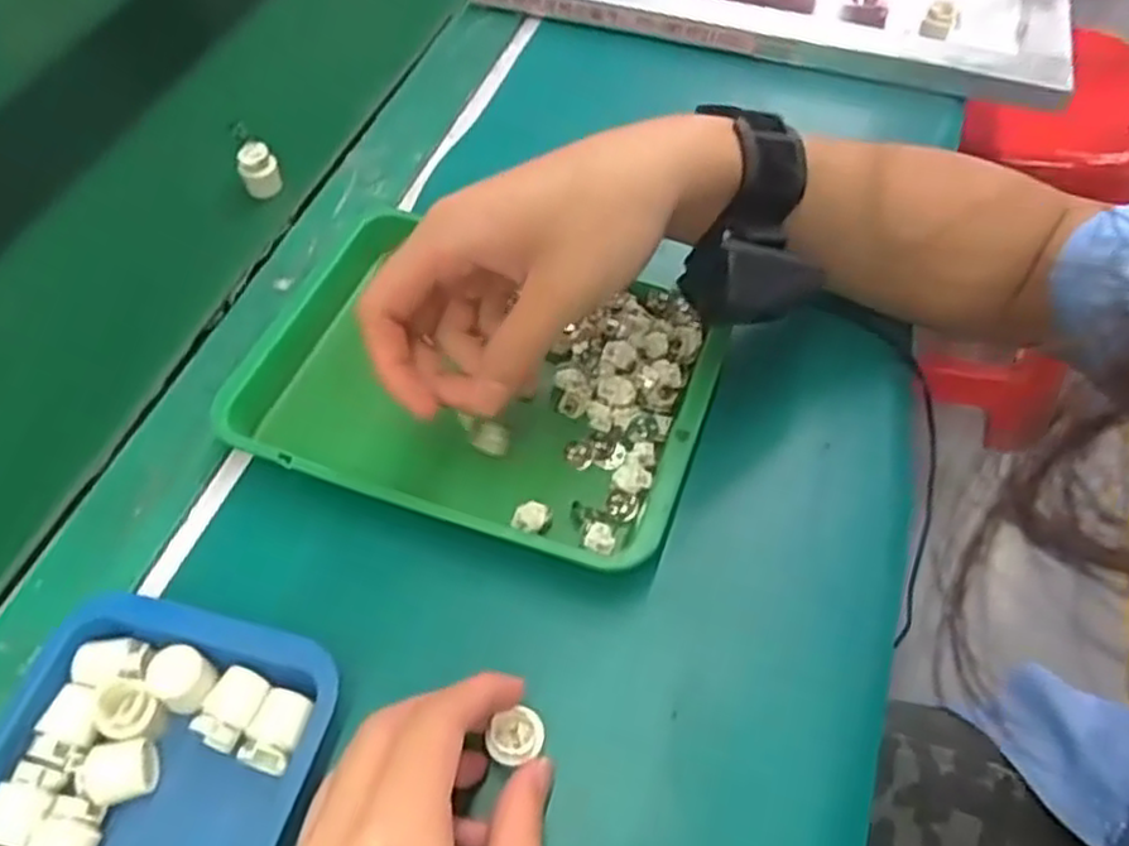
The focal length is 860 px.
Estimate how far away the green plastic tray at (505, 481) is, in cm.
43.1
